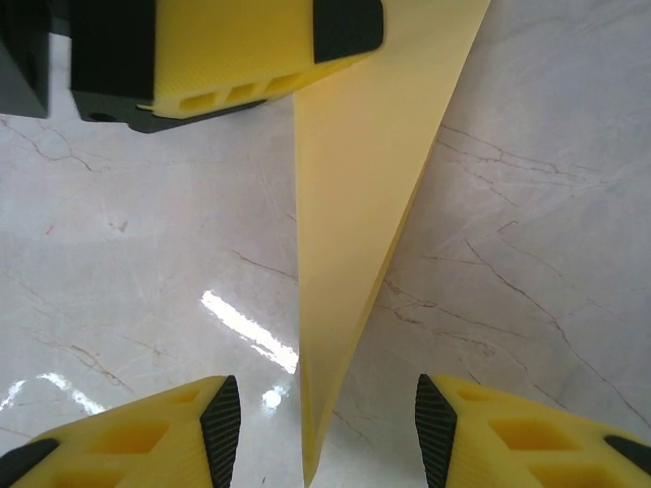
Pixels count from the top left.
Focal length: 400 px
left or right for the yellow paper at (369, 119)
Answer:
Should be right.
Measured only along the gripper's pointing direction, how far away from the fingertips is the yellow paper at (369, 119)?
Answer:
4.6 cm along the approach axis.
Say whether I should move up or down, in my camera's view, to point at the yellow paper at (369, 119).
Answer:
Nudge it up.
